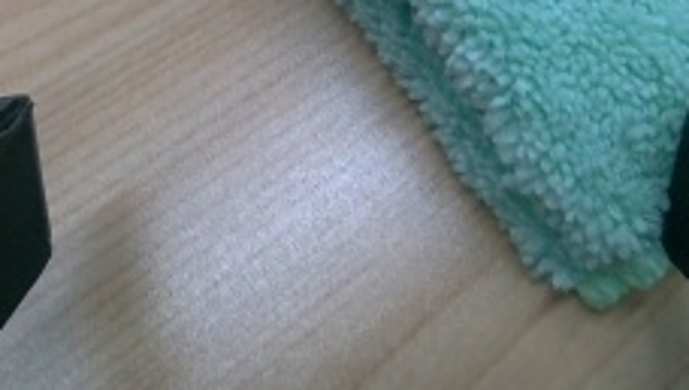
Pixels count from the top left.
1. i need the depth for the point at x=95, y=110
Around 0.116 m
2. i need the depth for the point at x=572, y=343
Around 0.105 m
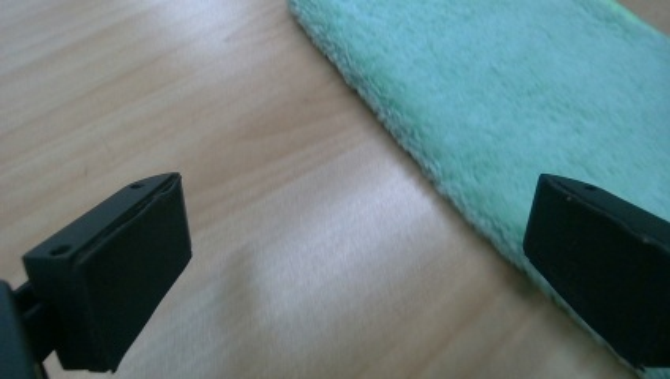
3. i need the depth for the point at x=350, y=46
Around 0.154 m
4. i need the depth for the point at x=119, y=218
Around 0.064 m
